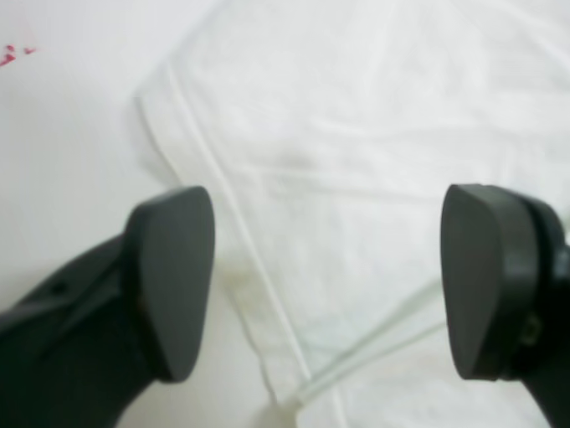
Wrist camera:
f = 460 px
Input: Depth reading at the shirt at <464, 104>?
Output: 7.1 in.
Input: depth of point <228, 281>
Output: 8.8 in.
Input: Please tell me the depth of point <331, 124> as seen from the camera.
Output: 8.0 in.
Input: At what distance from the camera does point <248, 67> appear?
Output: 8.6 in.
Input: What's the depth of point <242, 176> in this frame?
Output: 8.7 in.
